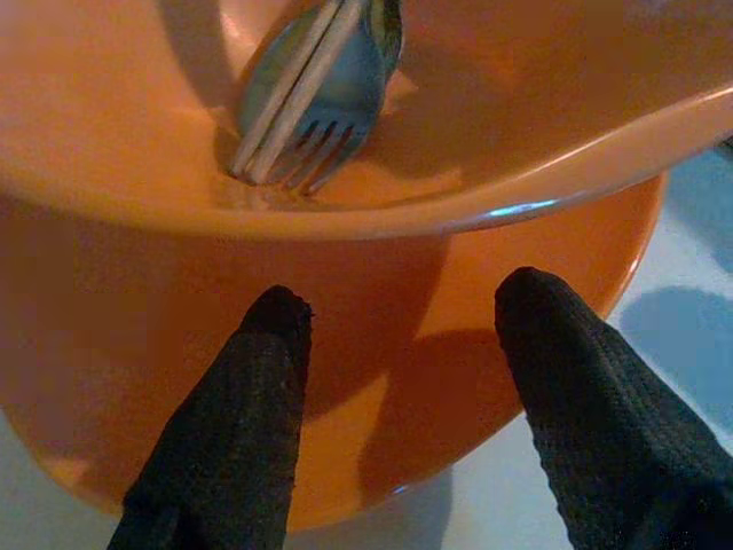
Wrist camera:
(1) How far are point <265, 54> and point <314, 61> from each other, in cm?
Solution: 2.6 centimeters
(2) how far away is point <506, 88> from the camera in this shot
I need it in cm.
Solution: 12.5 centimeters
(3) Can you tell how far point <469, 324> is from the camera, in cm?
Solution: 11.3 centimeters
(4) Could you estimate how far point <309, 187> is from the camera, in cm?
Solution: 13.5 centimeters
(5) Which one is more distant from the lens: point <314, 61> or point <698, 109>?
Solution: point <314, 61>
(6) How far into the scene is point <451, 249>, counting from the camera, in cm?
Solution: 12.7 centimeters
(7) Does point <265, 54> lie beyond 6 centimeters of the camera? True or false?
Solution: true
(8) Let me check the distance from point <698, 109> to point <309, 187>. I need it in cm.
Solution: 9.7 centimeters
